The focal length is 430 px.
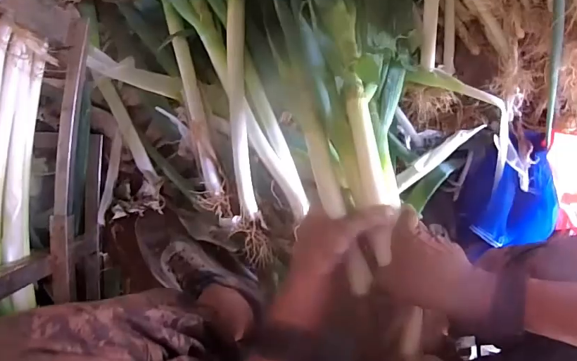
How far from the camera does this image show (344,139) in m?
0.519

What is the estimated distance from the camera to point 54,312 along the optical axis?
272mm

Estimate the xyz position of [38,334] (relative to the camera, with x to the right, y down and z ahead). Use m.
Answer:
(-0.177, 0.106, 0.252)

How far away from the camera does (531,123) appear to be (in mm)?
719

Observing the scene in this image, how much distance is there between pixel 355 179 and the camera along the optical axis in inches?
19.72

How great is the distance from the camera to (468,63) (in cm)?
69.7

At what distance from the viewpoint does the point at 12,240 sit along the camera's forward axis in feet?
1.421

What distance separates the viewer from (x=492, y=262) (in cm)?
52.2

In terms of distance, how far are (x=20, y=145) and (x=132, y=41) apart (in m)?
0.313

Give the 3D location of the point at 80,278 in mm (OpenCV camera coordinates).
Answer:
(-358, 165, 666)

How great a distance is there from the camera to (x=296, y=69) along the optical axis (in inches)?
22.13

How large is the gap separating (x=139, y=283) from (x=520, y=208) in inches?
25.20

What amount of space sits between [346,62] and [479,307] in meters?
0.344

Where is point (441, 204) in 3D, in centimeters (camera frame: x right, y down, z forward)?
(25.8, 4.1, 69.8)

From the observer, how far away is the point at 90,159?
645 millimetres
